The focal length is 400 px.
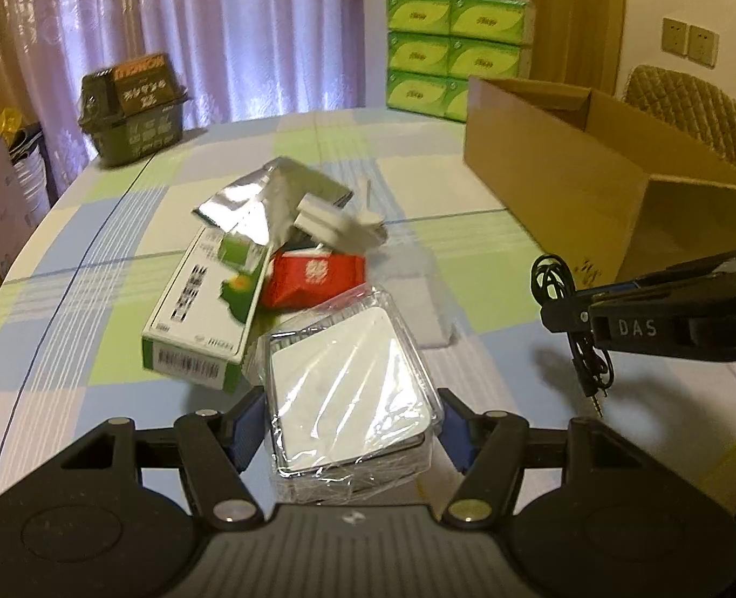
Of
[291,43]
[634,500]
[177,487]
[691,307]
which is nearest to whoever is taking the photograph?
[634,500]

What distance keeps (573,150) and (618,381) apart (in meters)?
0.195

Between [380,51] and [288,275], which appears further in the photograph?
[380,51]

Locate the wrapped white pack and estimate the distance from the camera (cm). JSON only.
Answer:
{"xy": [348, 379], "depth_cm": 14.3}

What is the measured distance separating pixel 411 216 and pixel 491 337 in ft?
0.600

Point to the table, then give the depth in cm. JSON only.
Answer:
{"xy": [93, 298], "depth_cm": 31.7}

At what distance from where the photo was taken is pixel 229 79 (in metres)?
1.347

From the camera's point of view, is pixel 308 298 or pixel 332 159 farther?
pixel 332 159

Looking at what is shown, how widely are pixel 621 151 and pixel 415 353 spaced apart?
0.524 meters

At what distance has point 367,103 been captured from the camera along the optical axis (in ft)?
4.779

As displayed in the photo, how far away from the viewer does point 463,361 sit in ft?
0.885

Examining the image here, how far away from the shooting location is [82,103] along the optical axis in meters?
0.466

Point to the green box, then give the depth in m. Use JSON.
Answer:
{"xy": [205, 304], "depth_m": 0.210}

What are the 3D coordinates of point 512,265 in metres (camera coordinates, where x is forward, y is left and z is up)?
(0.358, -0.135, 0.031)

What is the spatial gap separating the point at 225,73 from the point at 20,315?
1386 mm

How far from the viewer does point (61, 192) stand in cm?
131.6

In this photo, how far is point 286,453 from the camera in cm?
12.7

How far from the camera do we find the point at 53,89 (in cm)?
104.7

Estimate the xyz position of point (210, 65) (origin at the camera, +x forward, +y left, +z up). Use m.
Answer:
(1.280, 0.599, 0.905)

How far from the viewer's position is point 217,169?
523mm
